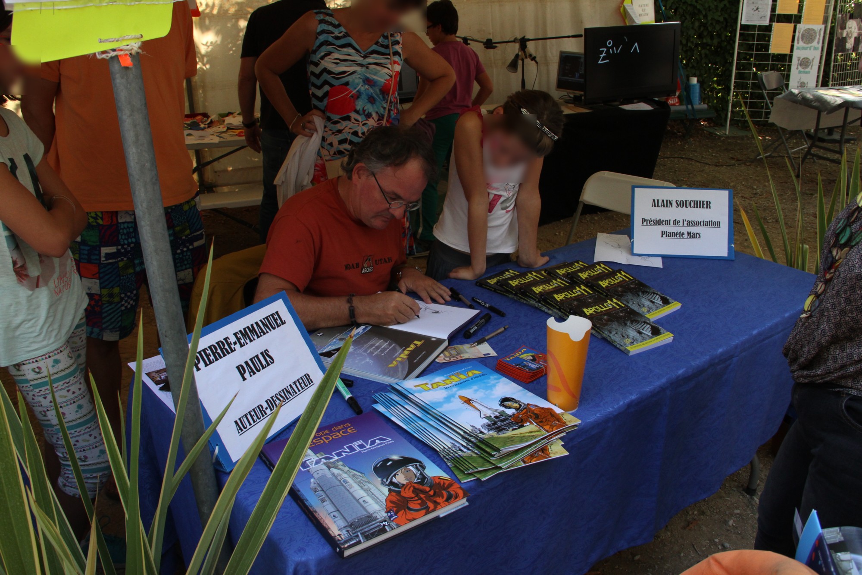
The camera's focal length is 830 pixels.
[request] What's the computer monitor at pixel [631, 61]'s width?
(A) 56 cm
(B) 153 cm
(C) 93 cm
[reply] A
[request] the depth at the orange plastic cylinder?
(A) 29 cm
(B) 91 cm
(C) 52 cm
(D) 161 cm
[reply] D
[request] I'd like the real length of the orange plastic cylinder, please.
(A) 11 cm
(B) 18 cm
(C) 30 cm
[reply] B
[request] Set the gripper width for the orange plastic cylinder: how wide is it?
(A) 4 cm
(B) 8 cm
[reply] B
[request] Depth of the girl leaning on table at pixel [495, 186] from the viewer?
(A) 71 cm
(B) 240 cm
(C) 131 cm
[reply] B
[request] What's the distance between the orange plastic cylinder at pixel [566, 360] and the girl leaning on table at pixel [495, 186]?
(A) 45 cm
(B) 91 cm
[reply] B
